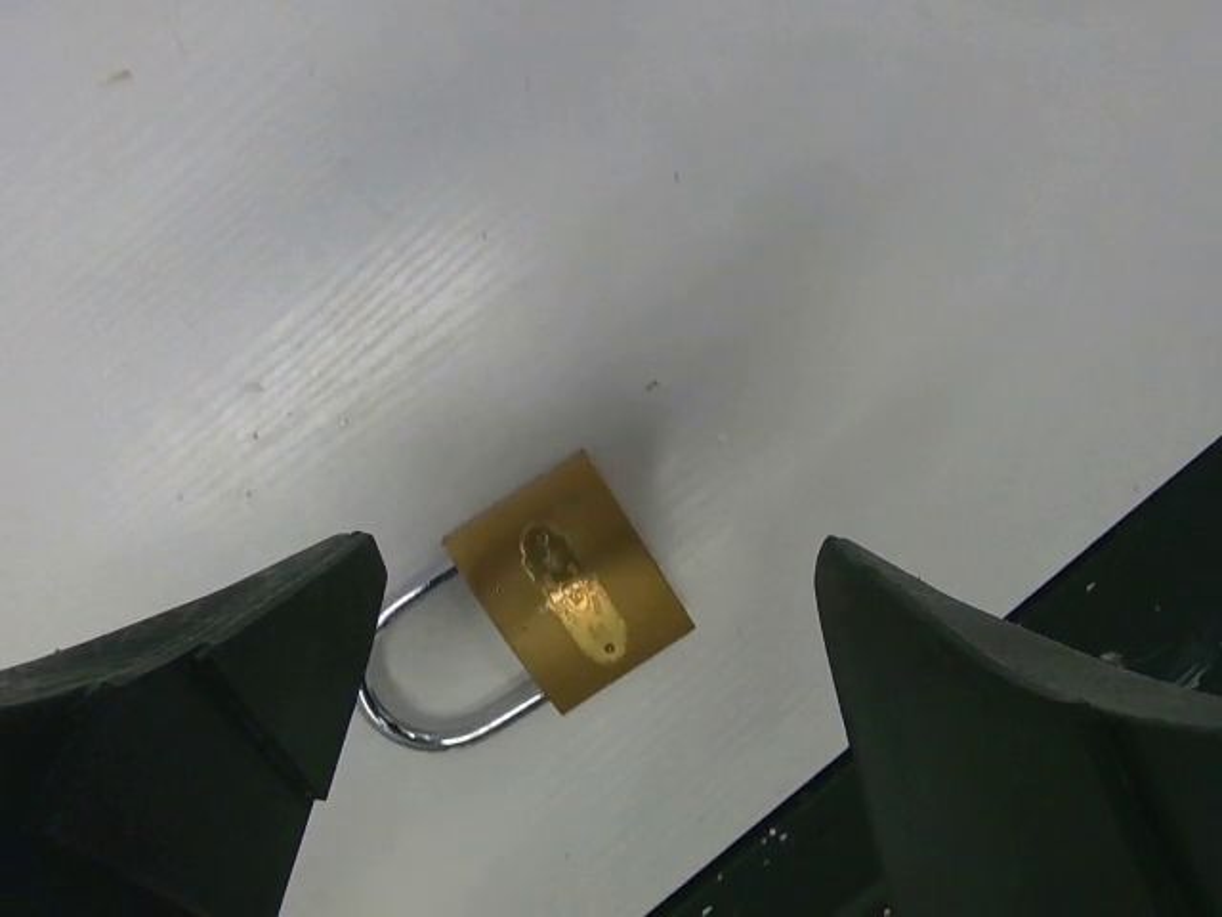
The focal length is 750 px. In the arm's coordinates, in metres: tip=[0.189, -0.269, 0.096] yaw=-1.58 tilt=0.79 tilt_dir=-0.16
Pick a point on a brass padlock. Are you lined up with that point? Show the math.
Brass padlock: pixel (554, 562)
Spot straight below the gripper: (568, 493)
Error right in the picture ≈ -0.004 m
Error up in the picture ≈ -0.021 m
Picture right, in the arm's axes = (cos(yaw), sin(yaw)) = (cos(-1.58), sin(-1.58)) = (-0.009, -1.000)
Picture up, in the arm's axes = (-sin(yaw), cos(yaw)) = (1.000, -0.009)
Move = error right × picture right + error up × picture up = -0.004 × (-0.009, -1.000) + (-0.021) × (1.000, -0.009) = (-0.021, 0.004) m
Target = tip + move = (0.189, -0.269) + (-0.021, 0.004) = (0.168, -0.265) m
Distance to move = √((-0.021)² + 0.004²) = 0.021 m
Lined up (within 0.02 m)? 0.021 ≥ 0.02, so no
